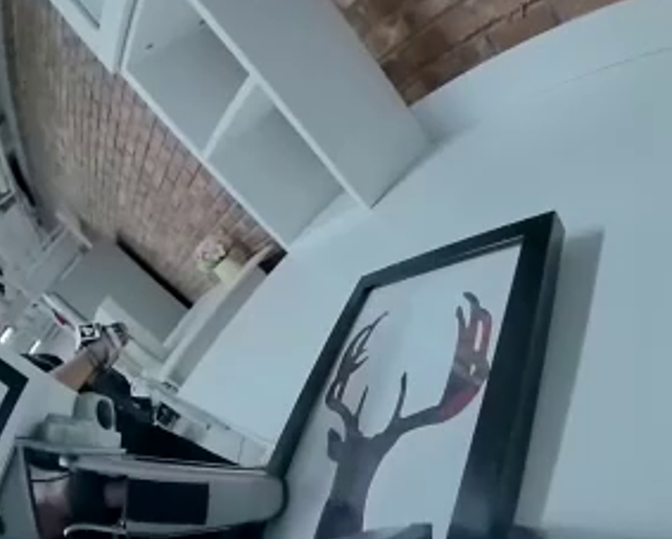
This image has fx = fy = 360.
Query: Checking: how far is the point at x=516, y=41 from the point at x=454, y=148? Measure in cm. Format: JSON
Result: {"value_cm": 24.7}
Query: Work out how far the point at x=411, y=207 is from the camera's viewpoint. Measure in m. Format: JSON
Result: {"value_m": 0.427}
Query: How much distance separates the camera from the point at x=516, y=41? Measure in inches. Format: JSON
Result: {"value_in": 21.1}
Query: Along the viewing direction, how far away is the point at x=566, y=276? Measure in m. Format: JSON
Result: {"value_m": 0.155}
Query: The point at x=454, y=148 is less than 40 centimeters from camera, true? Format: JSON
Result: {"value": false}
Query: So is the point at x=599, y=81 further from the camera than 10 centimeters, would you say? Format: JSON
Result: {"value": true}
